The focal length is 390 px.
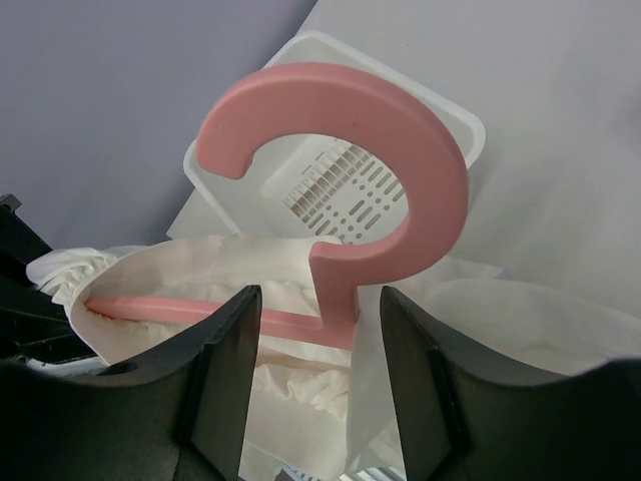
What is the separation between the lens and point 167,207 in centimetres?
79.2

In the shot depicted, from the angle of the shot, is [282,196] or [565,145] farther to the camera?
[282,196]

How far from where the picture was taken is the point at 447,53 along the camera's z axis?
655mm

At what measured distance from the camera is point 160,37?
648mm

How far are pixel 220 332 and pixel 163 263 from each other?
151 millimetres

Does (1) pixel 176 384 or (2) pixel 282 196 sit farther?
(2) pixel 282 196

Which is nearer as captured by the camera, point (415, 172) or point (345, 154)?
point (415, 172)

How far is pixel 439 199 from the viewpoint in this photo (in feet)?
0.34

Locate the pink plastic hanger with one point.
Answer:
(402, 130)

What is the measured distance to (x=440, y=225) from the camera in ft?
0.36

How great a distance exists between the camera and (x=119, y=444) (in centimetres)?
5.4

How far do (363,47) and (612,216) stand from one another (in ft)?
1.68

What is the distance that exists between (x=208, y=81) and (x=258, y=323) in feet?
2.37

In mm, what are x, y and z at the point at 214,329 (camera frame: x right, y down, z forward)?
(-28, 22, 100)

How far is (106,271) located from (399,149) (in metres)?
0.20

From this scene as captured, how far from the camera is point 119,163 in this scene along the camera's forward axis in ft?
2.23

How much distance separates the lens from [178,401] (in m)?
0.07

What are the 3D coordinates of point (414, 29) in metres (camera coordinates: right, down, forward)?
(0.162, -0.388, 0.702)
